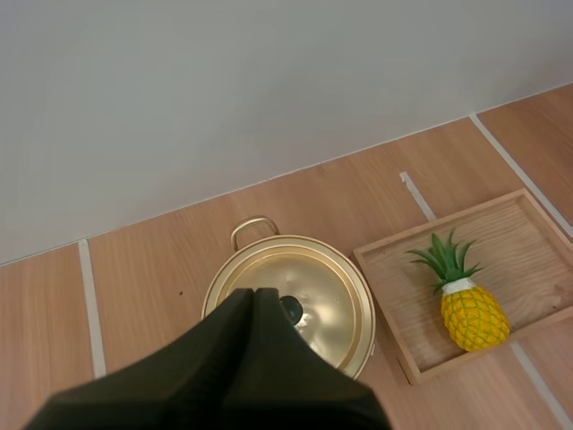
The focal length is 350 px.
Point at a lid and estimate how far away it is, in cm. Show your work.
Location: (313, 296)
Edge pixels: (224, 263), (375, 324)
Size in the image = √((375 - 224)² + (324 - 263)²) = 163 px
Real size ≈ 16.5 cm
Depth = focal length × real size / size in the image = 350 × 16.5 / 163 = 35.4 cm
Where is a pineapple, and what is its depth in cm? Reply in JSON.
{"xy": [470, 308], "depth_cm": 35.7}
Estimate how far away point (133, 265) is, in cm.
44.5
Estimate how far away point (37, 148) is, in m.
0.305
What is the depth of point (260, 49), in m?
0.301
